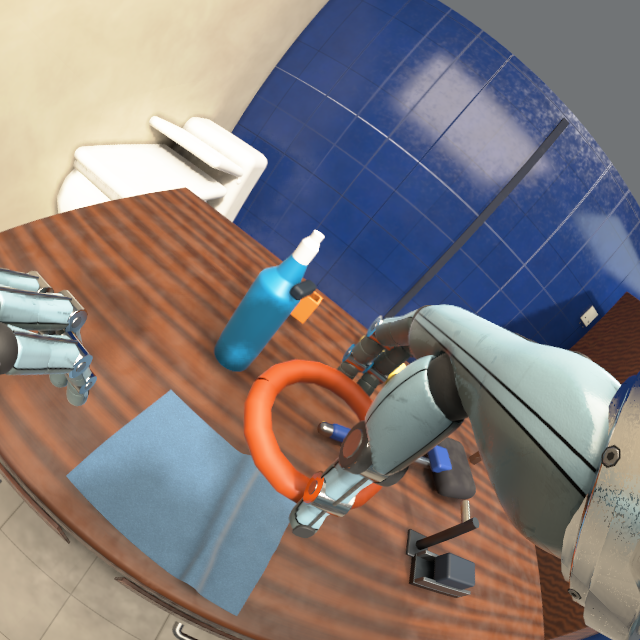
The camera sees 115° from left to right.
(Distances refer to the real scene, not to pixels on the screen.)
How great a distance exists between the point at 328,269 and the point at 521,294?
5.214ft

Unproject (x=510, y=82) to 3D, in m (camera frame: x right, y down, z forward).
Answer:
(1.358, -1.693, 1.529)

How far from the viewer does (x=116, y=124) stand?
3.807 feet

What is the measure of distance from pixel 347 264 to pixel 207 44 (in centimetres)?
185.3

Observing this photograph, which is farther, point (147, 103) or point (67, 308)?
point (147, 103)

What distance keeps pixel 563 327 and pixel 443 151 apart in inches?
69.74

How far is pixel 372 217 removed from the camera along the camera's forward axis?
225.5 cm

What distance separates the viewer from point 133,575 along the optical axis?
215 millimetres

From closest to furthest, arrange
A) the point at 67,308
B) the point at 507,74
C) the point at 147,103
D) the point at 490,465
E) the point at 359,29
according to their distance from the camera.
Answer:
the point at 490,465
the point at 67,308
the point at 147,103
the point at 507,74
the point at 359,29

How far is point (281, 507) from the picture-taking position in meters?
0.384

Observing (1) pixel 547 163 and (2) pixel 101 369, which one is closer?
(2) pixel 101 369

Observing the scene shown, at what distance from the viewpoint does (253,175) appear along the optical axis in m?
1.829

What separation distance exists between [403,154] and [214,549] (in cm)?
234.7

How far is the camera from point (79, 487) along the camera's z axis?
24.1cm

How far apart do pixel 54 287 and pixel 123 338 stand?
0.495ft

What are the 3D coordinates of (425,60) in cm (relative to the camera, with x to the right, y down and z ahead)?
(74.5, -183.2, 163.3)

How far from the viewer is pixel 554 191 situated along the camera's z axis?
1780 mm

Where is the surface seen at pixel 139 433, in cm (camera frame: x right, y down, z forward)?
(-22.6, 14.2, 33.7)

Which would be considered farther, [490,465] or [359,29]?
[359,29]

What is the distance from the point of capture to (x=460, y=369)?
0.297 ft

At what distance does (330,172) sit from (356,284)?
2.953 feet

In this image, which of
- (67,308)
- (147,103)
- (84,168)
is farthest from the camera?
(147,103)

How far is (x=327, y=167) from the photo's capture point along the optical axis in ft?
7.118
